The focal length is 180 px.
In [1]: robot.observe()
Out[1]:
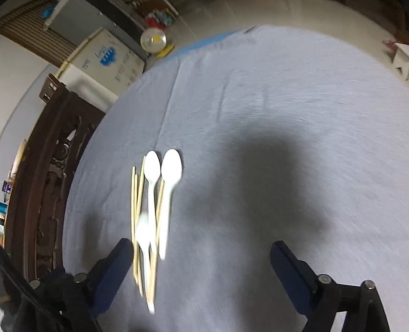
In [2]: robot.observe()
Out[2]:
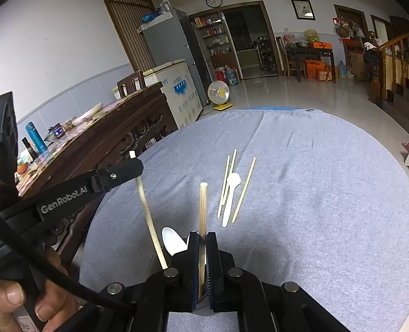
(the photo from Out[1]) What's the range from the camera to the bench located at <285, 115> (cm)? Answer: 20.6 cm
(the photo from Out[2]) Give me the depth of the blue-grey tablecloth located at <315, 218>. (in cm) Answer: 26.1 cm
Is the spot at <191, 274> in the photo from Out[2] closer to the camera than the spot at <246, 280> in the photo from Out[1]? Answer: Yes
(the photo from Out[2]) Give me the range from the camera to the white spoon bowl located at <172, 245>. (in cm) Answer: 14.4 cm
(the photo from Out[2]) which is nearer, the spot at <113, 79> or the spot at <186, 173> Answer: The spot at <186, 173>
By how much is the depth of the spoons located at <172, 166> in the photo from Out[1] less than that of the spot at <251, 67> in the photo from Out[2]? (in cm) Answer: 430.8 cm
